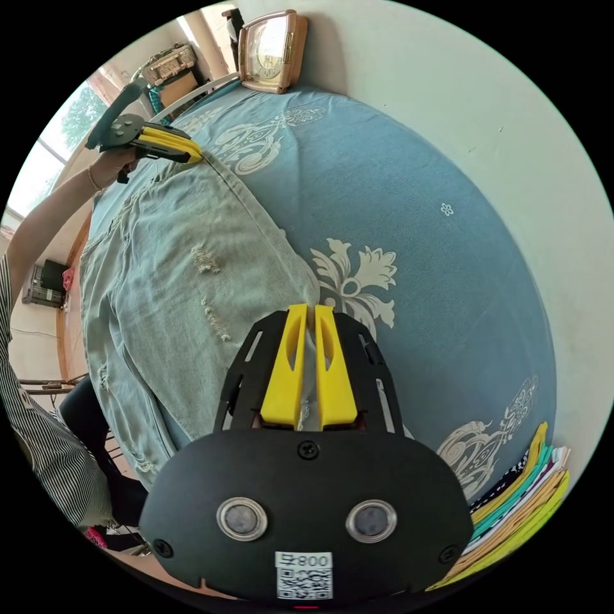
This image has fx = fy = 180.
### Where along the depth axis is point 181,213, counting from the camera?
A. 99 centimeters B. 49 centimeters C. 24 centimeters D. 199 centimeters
C

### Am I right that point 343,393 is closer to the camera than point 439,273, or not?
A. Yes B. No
A

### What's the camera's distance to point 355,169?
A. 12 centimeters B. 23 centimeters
B

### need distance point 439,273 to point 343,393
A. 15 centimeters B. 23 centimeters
B

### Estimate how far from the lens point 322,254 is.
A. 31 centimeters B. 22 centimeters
B

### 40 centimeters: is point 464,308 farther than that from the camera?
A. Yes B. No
B

